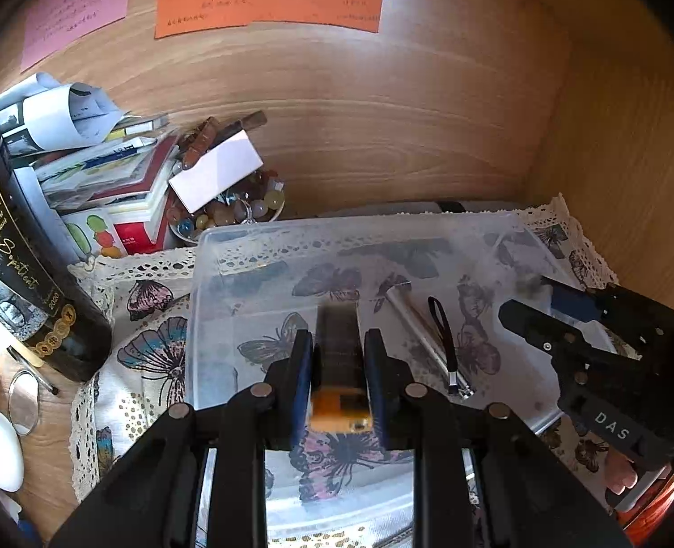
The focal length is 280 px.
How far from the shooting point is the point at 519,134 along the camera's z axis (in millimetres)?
306

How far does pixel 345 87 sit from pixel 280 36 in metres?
0.085

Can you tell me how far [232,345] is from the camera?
18.1 cm

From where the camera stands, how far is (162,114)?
0.184 metres

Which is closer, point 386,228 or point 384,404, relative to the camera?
point 384,404

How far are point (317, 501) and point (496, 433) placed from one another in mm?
120

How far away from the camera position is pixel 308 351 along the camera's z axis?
105 mm

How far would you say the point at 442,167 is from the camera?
32.8 centimetres

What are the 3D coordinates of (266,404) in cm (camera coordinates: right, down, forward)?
(-2.1, 3.9, 7.3)

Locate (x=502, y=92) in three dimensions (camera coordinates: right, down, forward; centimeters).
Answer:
(21.6, -23.5, 25.2)

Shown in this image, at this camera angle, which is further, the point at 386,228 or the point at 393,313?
the point at 386,228

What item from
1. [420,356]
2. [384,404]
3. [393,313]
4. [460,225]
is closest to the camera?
[384,404]

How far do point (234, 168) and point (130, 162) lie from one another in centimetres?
8.3

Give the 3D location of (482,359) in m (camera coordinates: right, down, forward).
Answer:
(0.116, 0.069, 0.190)

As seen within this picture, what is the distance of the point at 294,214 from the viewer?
1.034 feet

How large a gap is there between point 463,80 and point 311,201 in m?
0.239

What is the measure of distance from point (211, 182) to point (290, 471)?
0.677 ft

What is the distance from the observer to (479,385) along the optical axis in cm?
17.5

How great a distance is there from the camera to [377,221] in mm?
273

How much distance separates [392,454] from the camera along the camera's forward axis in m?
0.140

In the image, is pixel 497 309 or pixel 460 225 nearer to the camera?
pixel 497 309

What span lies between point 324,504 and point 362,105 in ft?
1.090

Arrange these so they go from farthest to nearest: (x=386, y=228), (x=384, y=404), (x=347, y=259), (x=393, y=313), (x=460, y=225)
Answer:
(x=460, y=225) > (x=386, y=228) > (x=347, y=259) > (x=393, y=313) > (x=384, y=404)
